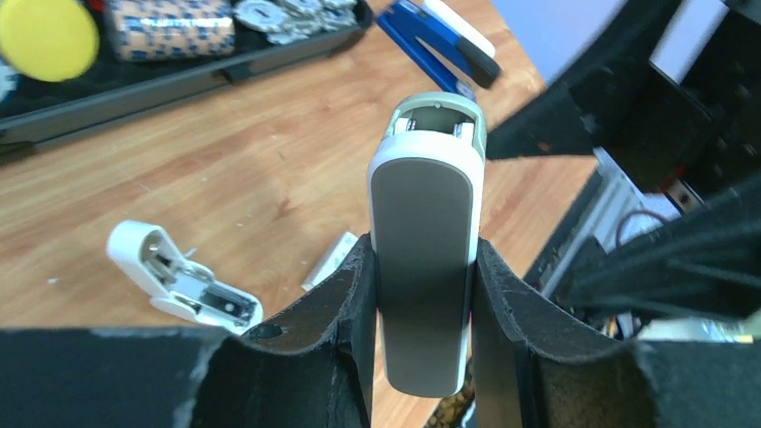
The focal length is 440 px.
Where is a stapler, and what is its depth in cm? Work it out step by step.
Location: (435, 36)
Edge pixels: (419, 66), (465, 21)
Size in the image = √((465 − 419)² + (66 − 21)²) = 64 px
Physical size ≈ 7.7 cm
Distance = focal length × physical size ÷ size in the image = 440 × 7.7 ÷ 64 = 52.9 cm
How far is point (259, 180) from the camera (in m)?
0.340
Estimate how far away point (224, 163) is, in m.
0.326
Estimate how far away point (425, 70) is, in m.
0.518
